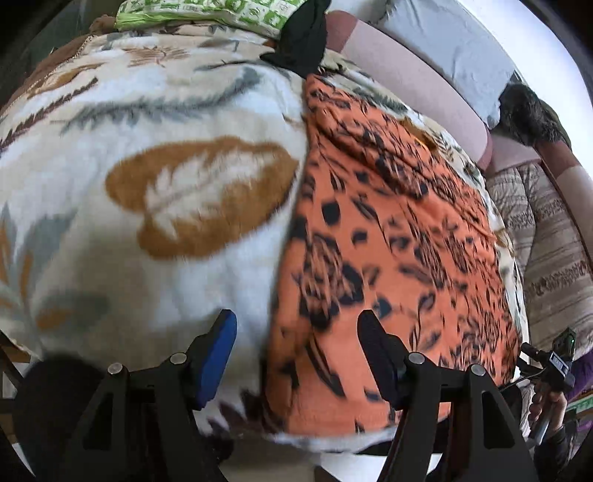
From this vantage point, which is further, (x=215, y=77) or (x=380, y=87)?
(x=380, y=87)

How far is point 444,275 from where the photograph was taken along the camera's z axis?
8.58 inches

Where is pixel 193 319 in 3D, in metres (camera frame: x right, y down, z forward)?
(-0.055, 0.035, 0.111)

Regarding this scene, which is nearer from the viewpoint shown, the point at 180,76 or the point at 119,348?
the point at 119,348

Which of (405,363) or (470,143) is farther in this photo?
(470,143)

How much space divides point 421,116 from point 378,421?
72.2cm

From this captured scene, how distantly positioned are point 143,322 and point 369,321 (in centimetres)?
11.7

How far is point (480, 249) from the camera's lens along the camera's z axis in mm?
306

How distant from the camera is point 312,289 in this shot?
5.58 inches

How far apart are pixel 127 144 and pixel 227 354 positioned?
175 millimetres

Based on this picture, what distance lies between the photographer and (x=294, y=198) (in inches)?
6.89

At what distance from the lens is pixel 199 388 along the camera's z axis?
0.203 ft

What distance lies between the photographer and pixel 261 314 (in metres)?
0.127

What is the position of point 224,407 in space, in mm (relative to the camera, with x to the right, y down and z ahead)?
(-38, 83, 98)

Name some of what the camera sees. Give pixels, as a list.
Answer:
- striped cover (556, 252)
- green checked pillow (208, 11)
- black cloth (302, 40)

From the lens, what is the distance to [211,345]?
0.265 ft

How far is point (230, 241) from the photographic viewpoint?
136 mm

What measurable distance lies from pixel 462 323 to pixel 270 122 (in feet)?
0.996
